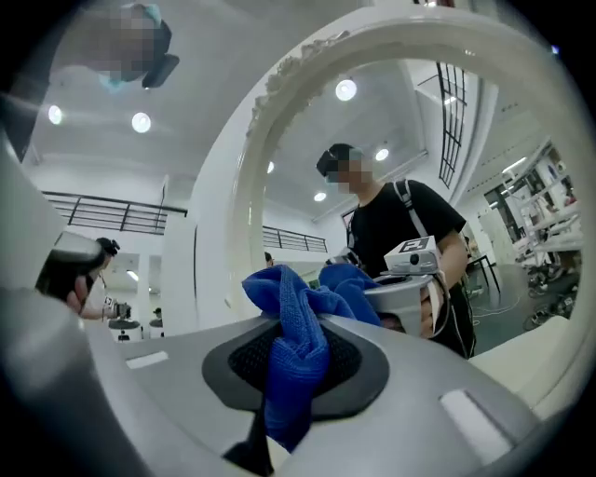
what's the real distance point <290, 295> to the cloth at <296, 350>
0.036 metres.
So how far away from us is the cloth at <296, 350> in this picture?
0.070 metres.
From this vantage point, how far off is point <181, 286>?
0.810 metres.
which is deeper point <290, 295> or point <175, 235>
Point <175, 235>.
what depth is point <333, 339> at
0.070 metres.
Which is nearer to the camera, would you say: point <250, 162> or point <424, 201>?
Point <250, 162>.
